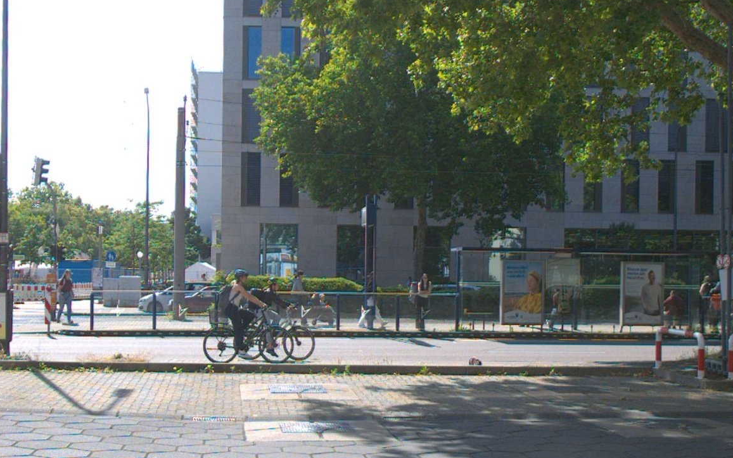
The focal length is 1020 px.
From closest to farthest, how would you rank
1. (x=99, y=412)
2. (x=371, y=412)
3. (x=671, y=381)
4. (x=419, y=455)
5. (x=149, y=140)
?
(x=419, y=455)
(x=99, y=412)
(x=371, y=412)
(x=671, y=381)
(x=149, y=140)

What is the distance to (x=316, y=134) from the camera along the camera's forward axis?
52288 millimetres

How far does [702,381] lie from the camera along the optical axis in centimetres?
1506

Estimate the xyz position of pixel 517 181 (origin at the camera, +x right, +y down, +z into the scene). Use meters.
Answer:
(7.86, -2.36, 54.09)

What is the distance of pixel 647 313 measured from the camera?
31.6 m

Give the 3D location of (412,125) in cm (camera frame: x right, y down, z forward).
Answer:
(239, -512, 5349)

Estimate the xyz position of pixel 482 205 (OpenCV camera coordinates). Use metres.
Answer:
(6.33, -1.21, 56.59)

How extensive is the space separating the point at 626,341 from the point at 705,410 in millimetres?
17663

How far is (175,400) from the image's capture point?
41.9 ft

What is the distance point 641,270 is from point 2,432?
24783 mm

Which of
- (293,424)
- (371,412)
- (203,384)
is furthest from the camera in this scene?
(203,384)

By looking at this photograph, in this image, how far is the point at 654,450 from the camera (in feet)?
31.7

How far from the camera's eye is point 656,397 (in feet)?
45.5

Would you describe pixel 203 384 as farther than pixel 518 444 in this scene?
Yes

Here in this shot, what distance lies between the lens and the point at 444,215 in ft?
187

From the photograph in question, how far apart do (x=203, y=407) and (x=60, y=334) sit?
17.9 meters

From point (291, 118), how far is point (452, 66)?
2447 centimetres

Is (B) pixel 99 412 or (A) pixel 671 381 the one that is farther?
(A) pixel 671 381

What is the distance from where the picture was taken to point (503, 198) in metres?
57.2

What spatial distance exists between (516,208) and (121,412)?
46496 millimetres

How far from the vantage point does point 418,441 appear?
33.6 ft

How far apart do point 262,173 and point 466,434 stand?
56.5 m
